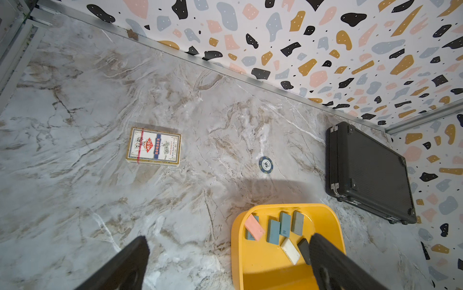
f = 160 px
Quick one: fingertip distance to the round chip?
317 mm
